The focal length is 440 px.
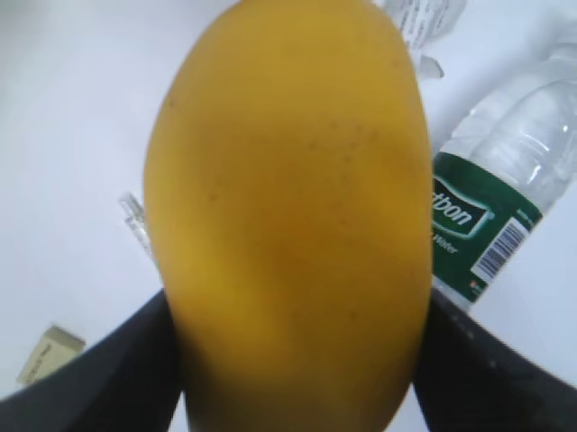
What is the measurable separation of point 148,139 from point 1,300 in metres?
0.122

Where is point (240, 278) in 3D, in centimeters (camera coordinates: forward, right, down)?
(7.8, -0.8, 1.4)

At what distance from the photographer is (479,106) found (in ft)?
0.747

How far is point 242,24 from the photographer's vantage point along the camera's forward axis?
8.3 cm

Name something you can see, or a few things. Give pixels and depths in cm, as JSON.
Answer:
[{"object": "mango", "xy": [288, 217], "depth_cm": 7.6}]

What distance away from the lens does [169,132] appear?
83mm

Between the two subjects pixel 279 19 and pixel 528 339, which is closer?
pixel 279 19

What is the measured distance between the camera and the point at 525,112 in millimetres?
207

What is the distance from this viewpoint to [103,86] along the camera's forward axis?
0.766ft

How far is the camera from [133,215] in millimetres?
239

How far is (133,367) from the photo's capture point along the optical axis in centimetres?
8.3

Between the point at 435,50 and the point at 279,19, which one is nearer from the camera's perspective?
the point at 279,19

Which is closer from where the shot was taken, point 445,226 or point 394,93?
point 394,93

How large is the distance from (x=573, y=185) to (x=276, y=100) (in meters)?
0.247

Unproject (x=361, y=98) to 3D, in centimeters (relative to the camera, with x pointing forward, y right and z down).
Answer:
(7.9, 1.3, -1.8)

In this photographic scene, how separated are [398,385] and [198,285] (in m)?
0.048

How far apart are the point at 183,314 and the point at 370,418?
43 millimetres

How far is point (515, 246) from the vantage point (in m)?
0.205
